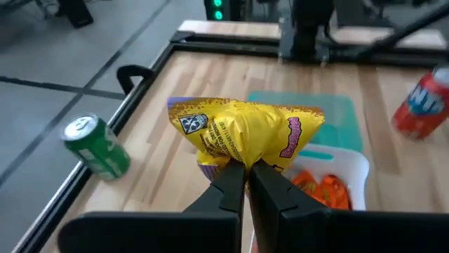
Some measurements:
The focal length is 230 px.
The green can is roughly 0.06 meters across.
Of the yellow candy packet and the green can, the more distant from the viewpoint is the green can.
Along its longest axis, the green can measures 0.13 meters.
